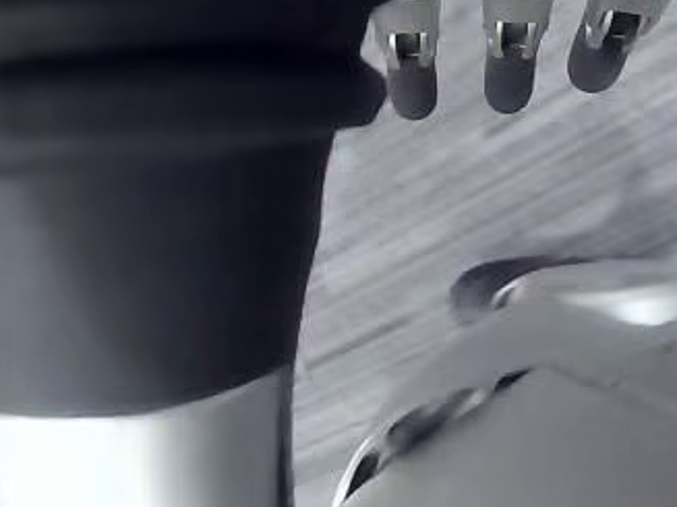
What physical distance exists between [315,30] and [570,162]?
0.562 meters

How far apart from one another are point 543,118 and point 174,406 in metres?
0.578

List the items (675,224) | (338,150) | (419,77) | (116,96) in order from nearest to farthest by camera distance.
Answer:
(116,96), (419,77), (675,224), (338,150)

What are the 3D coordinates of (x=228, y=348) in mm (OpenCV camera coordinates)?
(-10, 9, 63)

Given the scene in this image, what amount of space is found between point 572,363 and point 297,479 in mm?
617

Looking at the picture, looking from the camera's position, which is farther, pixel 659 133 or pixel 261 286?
pixel 659 133

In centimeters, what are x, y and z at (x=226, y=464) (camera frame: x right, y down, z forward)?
(-1.1, 2.1, 6.6)

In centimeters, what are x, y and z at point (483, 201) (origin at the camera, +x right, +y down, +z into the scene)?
(14.5, -5.2, 61.5)

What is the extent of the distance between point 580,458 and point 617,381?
0.102 m

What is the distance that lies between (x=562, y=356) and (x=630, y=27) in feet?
0.348

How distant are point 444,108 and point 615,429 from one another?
0.576 metres

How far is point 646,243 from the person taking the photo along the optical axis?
538 millimetres

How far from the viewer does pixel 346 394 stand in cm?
71.0

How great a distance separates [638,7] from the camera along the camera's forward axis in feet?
0.438

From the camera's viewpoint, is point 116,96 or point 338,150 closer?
point 116,96

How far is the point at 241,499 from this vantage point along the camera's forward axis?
0.068 metres

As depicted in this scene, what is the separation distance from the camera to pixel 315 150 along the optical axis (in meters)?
0.063

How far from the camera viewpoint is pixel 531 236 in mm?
592

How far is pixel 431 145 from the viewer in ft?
2.101

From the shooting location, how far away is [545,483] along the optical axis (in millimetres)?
81

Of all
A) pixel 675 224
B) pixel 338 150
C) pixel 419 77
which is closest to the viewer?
pixel 419 77

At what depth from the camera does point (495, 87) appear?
19.8 cm

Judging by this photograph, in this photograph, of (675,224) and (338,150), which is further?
(338,150)
